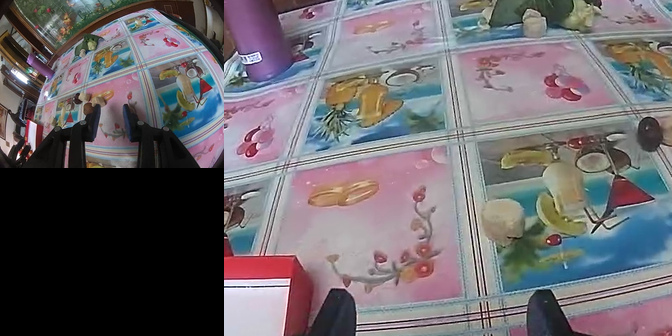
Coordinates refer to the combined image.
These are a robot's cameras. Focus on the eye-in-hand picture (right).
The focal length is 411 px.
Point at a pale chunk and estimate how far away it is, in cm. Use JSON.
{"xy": [503, 218], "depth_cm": 23.3}
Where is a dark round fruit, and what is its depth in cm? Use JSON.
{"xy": [649, 132], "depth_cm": 26.4}
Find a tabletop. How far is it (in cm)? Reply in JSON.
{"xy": [397, 169], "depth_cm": 29.6}
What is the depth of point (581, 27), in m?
0.41
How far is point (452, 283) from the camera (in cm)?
22.5
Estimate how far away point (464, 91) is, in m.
0.36
